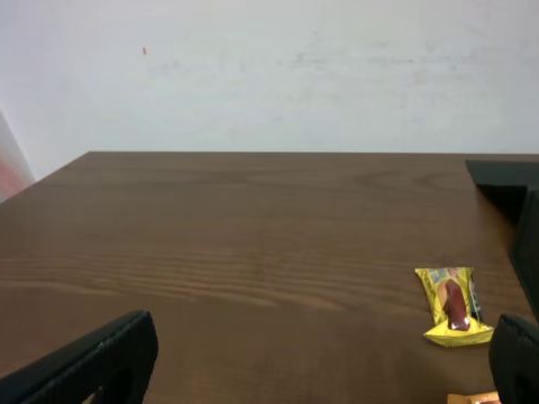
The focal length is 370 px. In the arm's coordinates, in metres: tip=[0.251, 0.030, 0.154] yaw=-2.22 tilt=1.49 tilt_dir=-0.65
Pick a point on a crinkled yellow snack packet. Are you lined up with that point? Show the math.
Crinkled yellow snack packet: at (458, 330)
Spot straight below the gripper: below the image
Error right in the image ≈ 0.098 m
Error up in the image ≈ 0.121 m
Image right, in the arm's axes = (cos(yaw), sin(yaw)) = (cos(-2.22), sin(-2.22)) = (-0.605, -0.797)
Image up, in the arm's axes = (-sin(yaw), cos(yaw)) = (0.797, -0.605)
Move = error right * image right + error up * image up = 0.098 * (-0.605, -0.797) + 0.121 * (0.797, -0.605) = (0.037, -0.151) m
Target = tip + move = (0.251, 0.030) + (0.037, -0.151) = (0.288, -0.121) m
Distance to move = sqrt(0.037^2 + (-0.151)^2) = 0.155 m
Lined up (within 0.02 m)? 0.155 >= 0.02, so no
